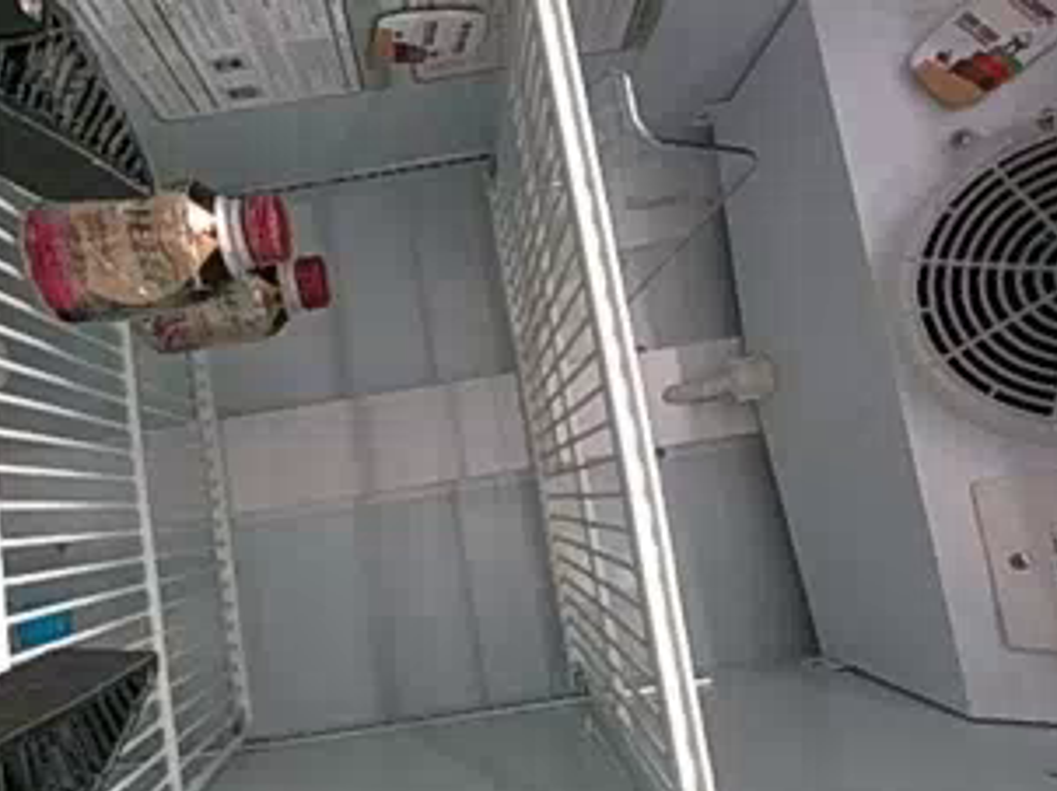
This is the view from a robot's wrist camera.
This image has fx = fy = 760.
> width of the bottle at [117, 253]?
Around 5.7 centimetres across.
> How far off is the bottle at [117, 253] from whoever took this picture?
The depth is 38.2 centimetres.
